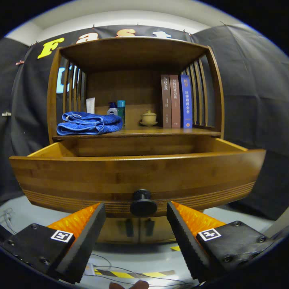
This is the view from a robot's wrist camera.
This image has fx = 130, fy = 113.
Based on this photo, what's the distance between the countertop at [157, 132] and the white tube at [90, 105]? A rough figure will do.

39 centimeters

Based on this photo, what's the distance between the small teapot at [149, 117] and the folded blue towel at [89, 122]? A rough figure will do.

30 centimeters

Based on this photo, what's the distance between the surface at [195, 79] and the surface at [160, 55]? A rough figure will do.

20 centimeters

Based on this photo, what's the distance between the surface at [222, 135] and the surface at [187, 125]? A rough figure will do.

18 centimeters

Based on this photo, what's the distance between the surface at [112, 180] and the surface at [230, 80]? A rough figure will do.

108 centimeters

